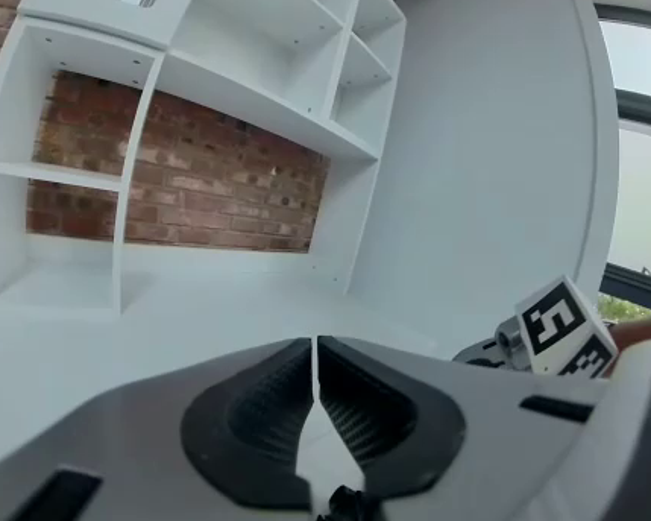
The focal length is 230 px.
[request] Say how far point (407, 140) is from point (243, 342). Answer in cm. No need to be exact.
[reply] 106 cm
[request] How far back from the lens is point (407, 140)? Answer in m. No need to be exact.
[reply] 0.96 m
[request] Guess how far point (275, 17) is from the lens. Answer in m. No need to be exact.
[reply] 0.42 m
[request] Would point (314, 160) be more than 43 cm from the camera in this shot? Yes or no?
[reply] Yes
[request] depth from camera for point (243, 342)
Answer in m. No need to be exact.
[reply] 0.45 m
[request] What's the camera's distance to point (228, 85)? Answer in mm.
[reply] 359 mm
